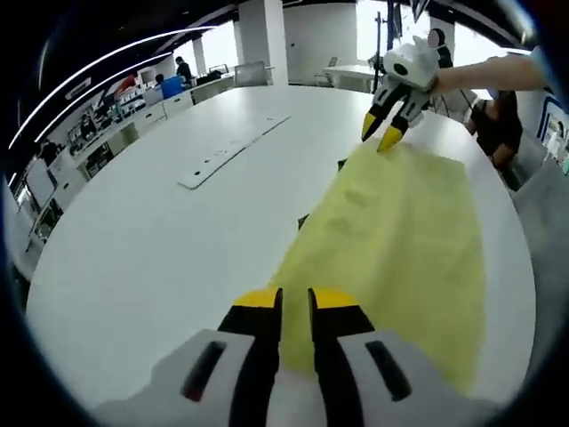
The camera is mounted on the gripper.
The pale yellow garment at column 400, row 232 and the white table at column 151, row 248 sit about 287 mm from each other.
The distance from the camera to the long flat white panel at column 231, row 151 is 311 mm.
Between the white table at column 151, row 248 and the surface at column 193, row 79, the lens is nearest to the white table at column 151, row 248.
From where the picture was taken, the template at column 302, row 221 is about 192 mm away.
